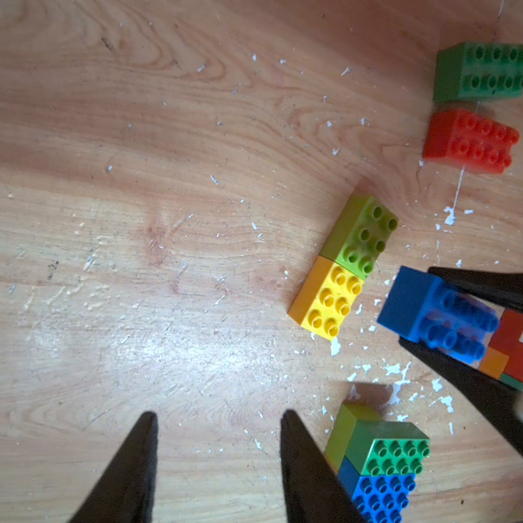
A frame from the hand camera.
**is the lime brick seen at <354, 245> over 0.8 in wide
(yes/no)**
yes

**At what distance from the camera does the yellow brick seen at <330, 289> appear? A rough figure will do. Answer in a sentence.**
By my estimate, the yellow brick seen at <330, 289> is 8 in from the camera.

**check: width of the yellow brick seen at <330, 289> < 3 in? (yes/no)**
yes

